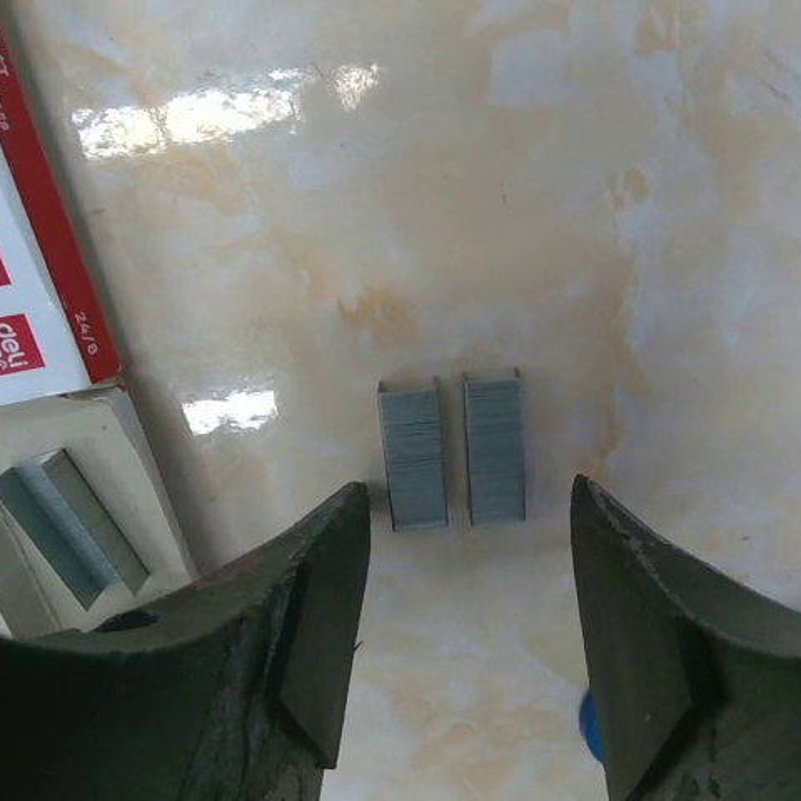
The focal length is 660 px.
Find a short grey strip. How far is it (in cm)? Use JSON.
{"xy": [411, 426], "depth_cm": 14.3}
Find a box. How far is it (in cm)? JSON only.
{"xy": [29, 326], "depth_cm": 11.4}
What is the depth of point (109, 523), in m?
0.14
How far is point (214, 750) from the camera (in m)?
0.06
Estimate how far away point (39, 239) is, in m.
0.11
